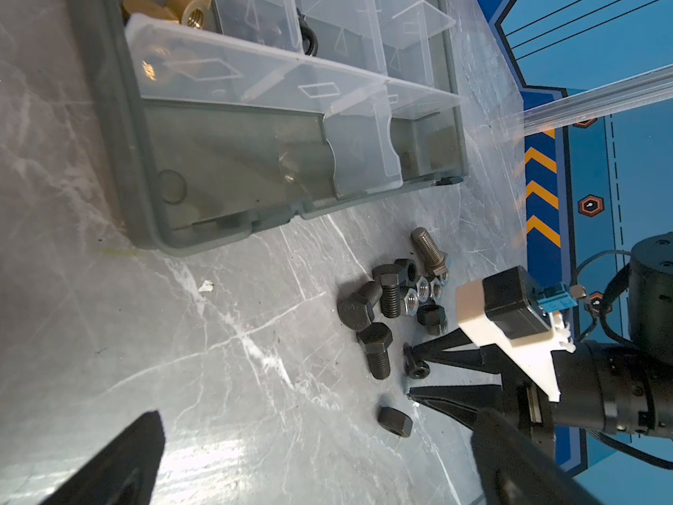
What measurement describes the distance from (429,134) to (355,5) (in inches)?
6.37

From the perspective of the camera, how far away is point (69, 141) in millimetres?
125

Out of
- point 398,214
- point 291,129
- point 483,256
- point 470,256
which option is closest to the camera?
point 291,129

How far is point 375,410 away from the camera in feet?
0.899

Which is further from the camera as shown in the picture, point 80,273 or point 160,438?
point 80,273

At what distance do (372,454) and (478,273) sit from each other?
0.301 metres

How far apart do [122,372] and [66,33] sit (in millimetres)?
134

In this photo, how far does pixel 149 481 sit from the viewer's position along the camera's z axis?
0.087 m

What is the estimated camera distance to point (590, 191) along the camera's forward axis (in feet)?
2.404

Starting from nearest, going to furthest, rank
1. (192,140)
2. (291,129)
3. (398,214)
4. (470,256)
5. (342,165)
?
(192,140) < (291,129) < (342,165) < (398,214) < (470,256)

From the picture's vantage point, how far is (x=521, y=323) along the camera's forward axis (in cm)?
20.1

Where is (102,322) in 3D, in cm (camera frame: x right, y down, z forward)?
(-9.8, 2.7, 13.1)

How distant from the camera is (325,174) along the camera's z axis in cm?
23.5

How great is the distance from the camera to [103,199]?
5.23 inches

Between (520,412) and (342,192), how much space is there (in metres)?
0.194

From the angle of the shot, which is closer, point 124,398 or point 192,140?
point 124,398

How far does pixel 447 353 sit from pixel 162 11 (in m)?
0.312

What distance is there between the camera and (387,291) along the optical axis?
0.275 meters

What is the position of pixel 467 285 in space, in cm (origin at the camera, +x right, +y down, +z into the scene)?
(9.1, 2.1, 23.1)

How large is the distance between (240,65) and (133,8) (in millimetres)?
54

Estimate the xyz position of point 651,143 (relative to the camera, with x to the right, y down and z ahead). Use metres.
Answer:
(0.637, -0.207, 0.685)

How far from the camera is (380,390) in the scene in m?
0.281

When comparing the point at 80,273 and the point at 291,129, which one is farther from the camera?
the point at 291,129
